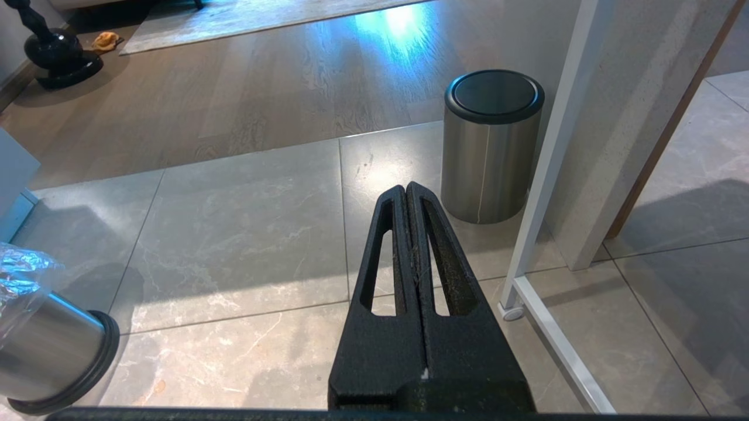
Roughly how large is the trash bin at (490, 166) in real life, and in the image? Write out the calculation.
Physical size: about 35.5 cm
Edge pixels: (487, 222), (496, 69)
Size in pixels = sqrt((496 - 487)^2 + (222 - 69)^2) = 153 px
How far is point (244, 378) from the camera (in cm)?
75.4
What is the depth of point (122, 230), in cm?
106.8
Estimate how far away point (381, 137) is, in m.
1.186
